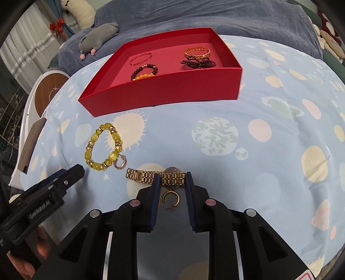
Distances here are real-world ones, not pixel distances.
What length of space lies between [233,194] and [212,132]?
71 mm

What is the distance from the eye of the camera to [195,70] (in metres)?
0.13

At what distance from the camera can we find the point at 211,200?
7.6 cm

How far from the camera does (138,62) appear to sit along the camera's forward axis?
279 mm

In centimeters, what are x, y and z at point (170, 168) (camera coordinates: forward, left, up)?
(13.5, 0.3, -2.3)

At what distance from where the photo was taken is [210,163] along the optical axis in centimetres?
12.8

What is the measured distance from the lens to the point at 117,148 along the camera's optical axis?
159 mm

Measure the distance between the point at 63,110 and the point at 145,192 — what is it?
1.244 feet

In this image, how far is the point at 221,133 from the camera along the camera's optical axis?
141 mm

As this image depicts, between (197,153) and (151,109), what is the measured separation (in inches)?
3.63

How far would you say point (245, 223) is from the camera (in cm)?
5.8

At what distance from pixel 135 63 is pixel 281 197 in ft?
1.23

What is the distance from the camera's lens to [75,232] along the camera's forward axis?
0.04 metres

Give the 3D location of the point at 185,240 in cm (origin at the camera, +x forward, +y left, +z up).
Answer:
(9.8, -1.1, -8.6)

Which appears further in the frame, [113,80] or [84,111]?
[113,80]

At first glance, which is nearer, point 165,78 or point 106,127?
point 165,78

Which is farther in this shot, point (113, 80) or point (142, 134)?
point (113, 80)
